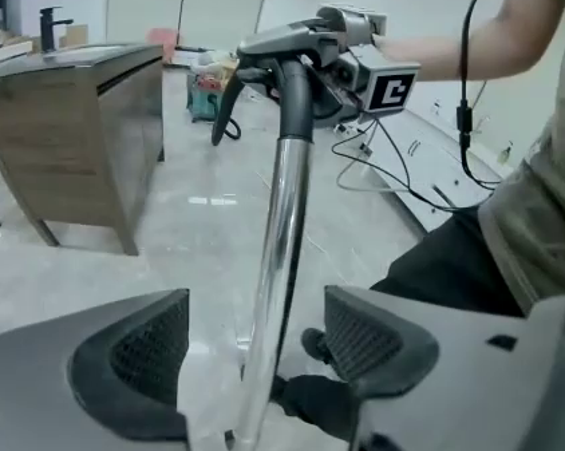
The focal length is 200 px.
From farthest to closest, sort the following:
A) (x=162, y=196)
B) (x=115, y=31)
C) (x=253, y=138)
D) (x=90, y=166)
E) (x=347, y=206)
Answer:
1. (x=115, y=31)
2. (x=253, y=138)
3. (x=347, y=206)
4. (x=162, y=196)
5. (x=90, y=166)

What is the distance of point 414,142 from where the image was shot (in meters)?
1.315

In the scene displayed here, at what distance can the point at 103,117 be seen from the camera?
325mm

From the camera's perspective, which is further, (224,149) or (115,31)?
(115,31)

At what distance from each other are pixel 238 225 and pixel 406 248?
1.158m

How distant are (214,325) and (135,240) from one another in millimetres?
511

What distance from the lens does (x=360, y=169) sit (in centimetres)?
200.2

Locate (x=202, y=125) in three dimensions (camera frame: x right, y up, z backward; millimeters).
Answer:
(-753, 952, -1675)

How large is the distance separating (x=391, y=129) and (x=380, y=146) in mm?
177

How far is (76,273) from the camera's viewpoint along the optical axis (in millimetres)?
577

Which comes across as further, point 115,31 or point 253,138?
point 115,31

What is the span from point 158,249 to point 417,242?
66.70 inches

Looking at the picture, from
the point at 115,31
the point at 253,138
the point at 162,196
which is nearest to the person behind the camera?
the point at 162,196

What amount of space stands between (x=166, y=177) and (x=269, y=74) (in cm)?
113.7

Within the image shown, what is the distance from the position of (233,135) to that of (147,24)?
13.750 ft

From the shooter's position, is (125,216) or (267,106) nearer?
(125,216)

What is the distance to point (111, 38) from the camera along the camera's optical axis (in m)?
2.273

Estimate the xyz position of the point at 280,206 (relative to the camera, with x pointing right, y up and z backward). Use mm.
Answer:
(-2, 16, -173)

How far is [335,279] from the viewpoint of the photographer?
100.9 centimetres

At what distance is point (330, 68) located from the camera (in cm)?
19.3

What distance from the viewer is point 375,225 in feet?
4.653

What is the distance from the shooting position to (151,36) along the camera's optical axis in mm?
2492

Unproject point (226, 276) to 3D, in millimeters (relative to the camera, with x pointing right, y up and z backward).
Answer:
(-231, -221, -840)
